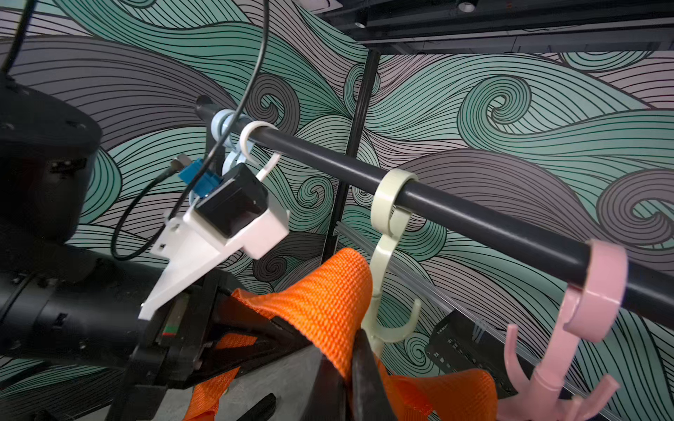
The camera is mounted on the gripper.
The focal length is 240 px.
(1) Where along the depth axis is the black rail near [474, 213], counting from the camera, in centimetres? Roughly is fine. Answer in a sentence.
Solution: The estimated depth of the black rail near [474, 213] from the camera is 13 centimetres.
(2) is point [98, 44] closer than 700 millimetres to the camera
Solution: yes
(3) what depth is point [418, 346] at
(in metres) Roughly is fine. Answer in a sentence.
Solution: The depth of point [418, 346] is 0.68 metres.
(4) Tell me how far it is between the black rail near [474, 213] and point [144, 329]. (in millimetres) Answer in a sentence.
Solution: The direct distance between the black rail near [474, 213] and point [144, 329] works out to 194 millimetres.
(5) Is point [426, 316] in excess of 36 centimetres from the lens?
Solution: yes
